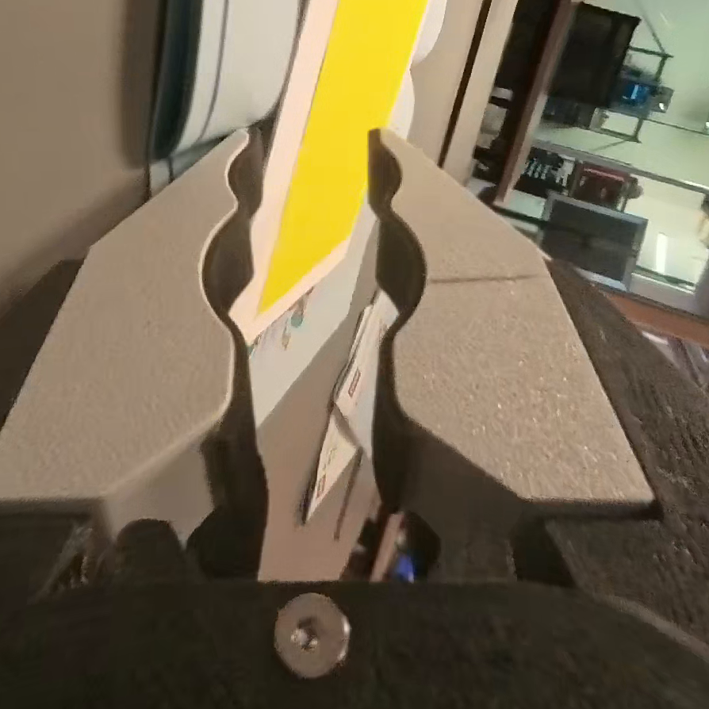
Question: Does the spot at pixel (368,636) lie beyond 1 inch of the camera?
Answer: Yes.

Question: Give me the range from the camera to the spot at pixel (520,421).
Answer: Approximately 3.0 inches.

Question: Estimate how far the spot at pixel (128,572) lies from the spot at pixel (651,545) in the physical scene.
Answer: Approximately 1.9 inches.

